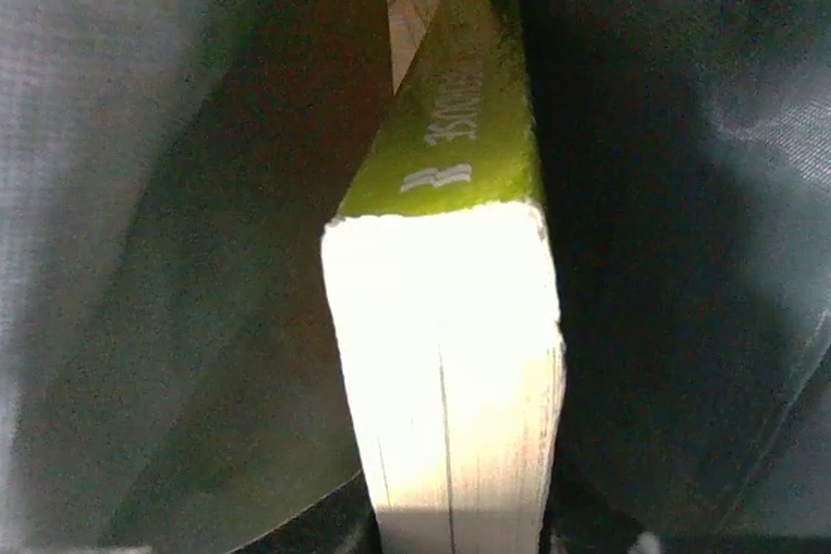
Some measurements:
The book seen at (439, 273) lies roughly 8 cm from the fingertips.
